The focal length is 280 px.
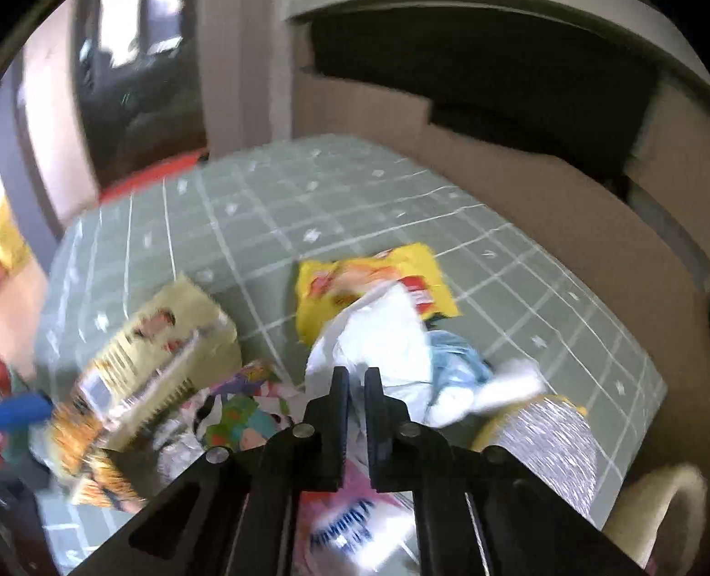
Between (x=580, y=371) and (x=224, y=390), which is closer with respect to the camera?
(x=224, y=390)

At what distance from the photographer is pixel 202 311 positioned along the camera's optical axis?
161 mm

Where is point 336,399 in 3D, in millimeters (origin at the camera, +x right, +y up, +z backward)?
(-6, -38, -91)

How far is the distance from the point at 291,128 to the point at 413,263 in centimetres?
72.3

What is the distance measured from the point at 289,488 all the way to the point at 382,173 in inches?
14.31

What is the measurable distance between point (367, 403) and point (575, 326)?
22.6 cm

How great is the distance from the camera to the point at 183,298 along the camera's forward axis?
16.7 centimetres

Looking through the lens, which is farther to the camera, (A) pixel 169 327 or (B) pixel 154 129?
(B) pixel 154 129

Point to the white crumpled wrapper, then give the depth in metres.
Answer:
(384, 344), 0.125 metres

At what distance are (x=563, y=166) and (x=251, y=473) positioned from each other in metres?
0.36

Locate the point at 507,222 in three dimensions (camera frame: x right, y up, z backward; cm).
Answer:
(18.8, 8.4, -30.5)

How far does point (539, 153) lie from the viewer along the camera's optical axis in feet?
0.80

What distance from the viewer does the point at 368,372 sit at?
0.367 ft

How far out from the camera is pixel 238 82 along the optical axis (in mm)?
549

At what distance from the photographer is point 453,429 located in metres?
0.14

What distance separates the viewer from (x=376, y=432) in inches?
3.05

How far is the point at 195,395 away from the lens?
11.4 cm

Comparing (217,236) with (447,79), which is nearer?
(217,236)
